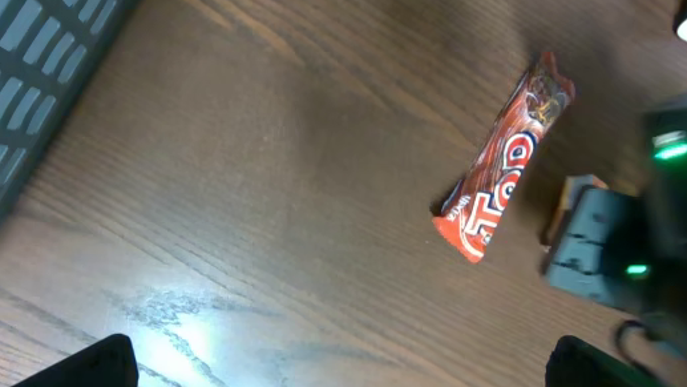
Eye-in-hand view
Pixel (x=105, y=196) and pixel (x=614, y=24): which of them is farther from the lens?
Pixel (x=614, y=24)
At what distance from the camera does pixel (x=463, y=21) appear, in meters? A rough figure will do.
0.36 m
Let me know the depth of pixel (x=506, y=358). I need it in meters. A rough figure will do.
0.36 m
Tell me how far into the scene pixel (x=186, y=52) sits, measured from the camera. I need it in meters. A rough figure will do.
0.33 m
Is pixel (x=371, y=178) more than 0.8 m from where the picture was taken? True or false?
False
